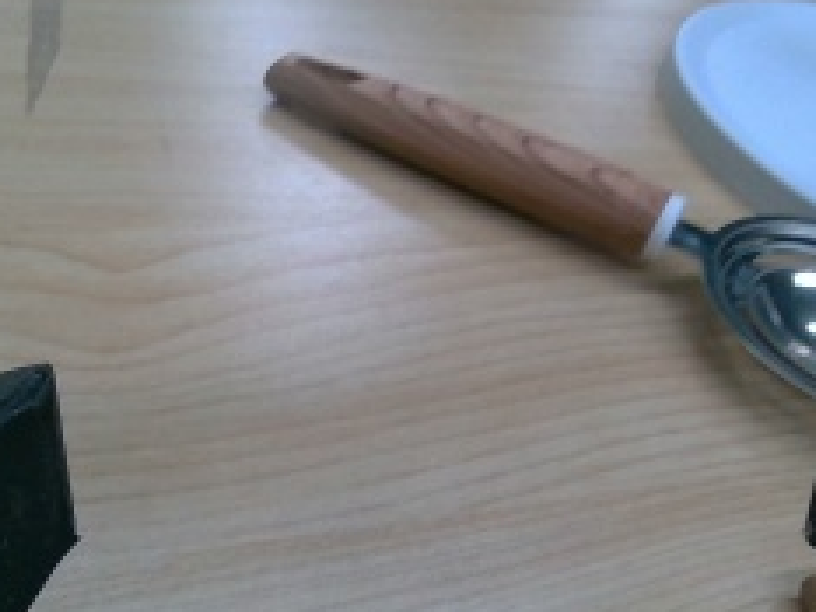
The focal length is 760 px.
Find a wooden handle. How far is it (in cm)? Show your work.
Pixel: (492, 159)
Endpoints: (275, 67), (668, 232)
Apparent span = √((668 - 275)² + (232 - 67)²) = 426 px
True span ≈ 11.9 cm
Distance from the camera = focal length · true span / apparent span = 760 · 11.9 / 426 = 21.2 cm
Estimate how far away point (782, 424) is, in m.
0.17
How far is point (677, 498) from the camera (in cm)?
15.2
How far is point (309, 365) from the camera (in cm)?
16.1
